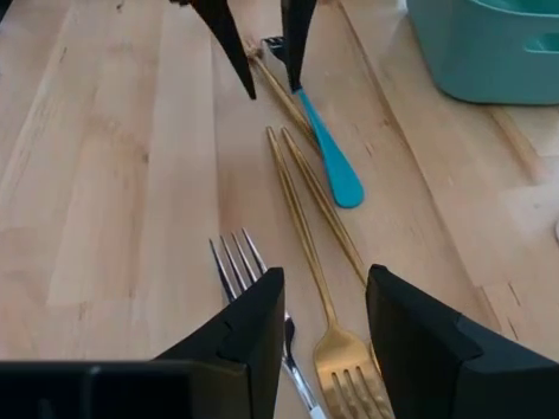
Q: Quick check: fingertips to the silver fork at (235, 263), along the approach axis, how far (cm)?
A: Approximately 9.8 cm.
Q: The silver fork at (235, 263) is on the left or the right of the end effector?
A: Left for the silver fork at (235, 263).
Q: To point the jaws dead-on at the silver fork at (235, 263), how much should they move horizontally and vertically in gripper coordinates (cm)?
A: You'd move 4.4 cm left and 4.6 cm down.
